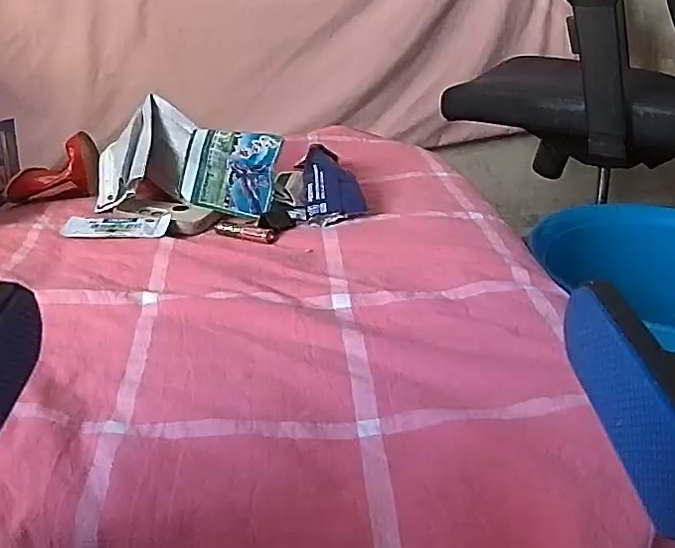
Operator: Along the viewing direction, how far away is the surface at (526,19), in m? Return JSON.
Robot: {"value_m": 1.280}
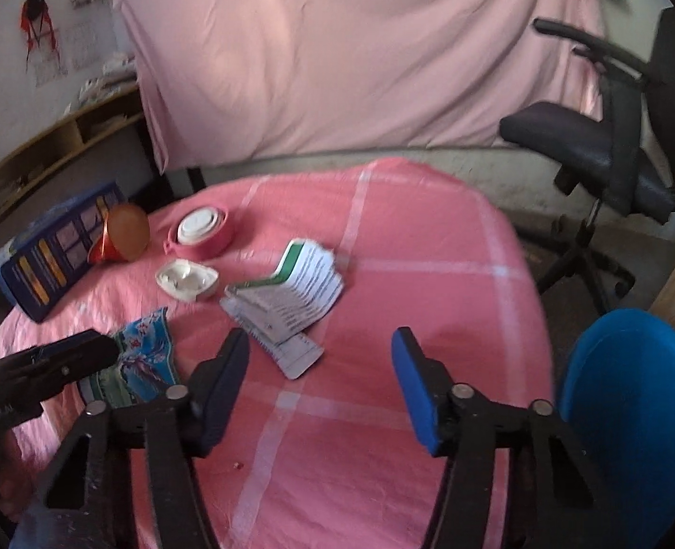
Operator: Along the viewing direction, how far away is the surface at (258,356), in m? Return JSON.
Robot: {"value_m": 0.140}
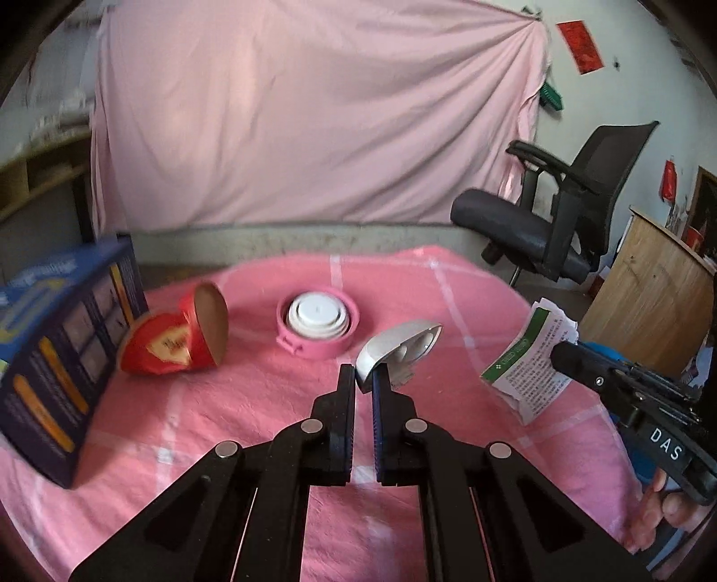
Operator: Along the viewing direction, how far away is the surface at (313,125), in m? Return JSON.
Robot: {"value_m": 0.830}
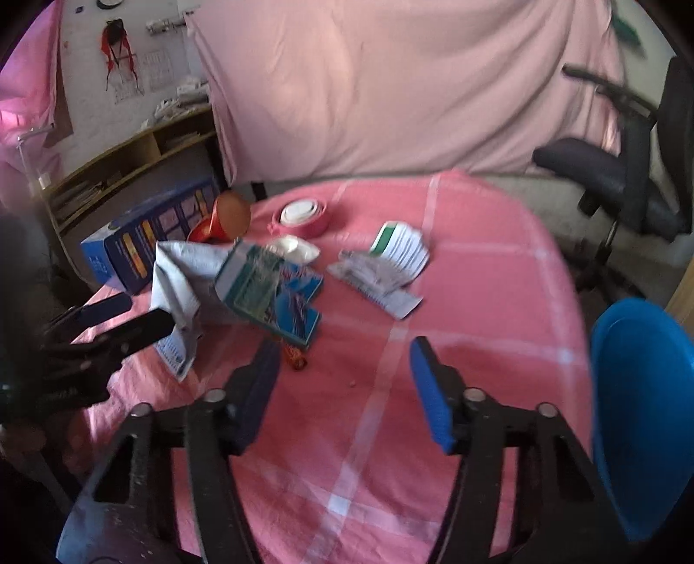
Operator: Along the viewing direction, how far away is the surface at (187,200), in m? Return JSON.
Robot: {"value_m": 0.295}
